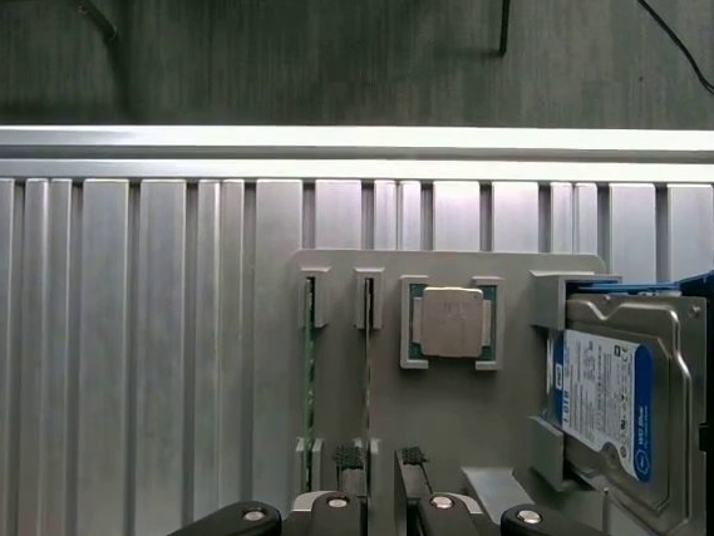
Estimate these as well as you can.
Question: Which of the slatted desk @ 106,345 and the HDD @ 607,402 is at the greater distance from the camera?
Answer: The slatted desk.

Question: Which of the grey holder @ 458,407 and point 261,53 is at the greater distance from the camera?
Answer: Point 261,53.

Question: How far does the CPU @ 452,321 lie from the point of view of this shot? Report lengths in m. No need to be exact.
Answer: 0.31 meters.

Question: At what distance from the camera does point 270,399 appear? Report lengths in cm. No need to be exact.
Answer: 33 centimeters.

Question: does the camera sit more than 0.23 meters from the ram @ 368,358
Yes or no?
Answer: Yes.

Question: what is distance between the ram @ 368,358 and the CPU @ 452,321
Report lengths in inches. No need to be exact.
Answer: 2 inches.

